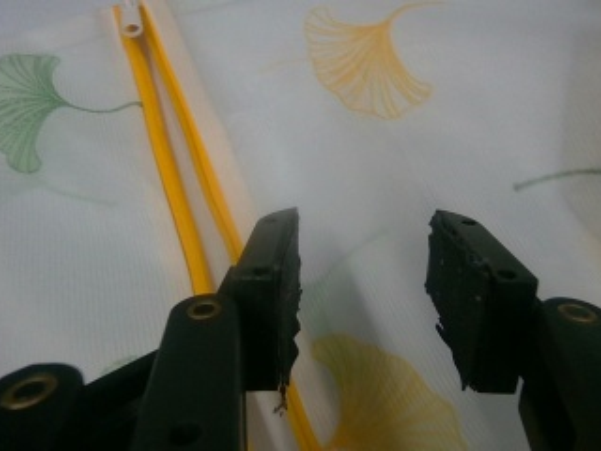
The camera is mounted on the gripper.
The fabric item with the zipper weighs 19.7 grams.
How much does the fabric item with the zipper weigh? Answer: The fabric item with the zipper weighs 19.7 grams.
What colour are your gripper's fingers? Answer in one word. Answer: Black
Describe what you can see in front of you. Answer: My two dark gripper fingers, with rough, worn inner faces, are open over a whitish fabric item printed with yellow and green fan-shaped leaves. A yellow zipper with a white slider near the top runs down the left and passes behind one of the fingers.
In terms of distance to the camera, which is greater: the yellow zipper at (177, 179) or the spot at (275, 273)? Answer: the yellow zipper at (177, 179)
